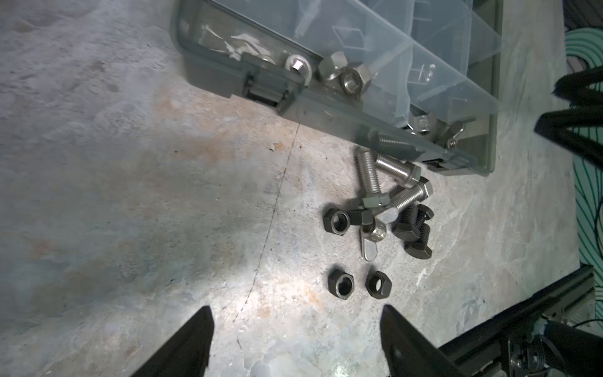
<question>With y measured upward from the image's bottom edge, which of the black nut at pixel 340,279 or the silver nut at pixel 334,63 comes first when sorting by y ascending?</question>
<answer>the black nut</answer>
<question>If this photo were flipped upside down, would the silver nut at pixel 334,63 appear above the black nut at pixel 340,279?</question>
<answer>no</answer>
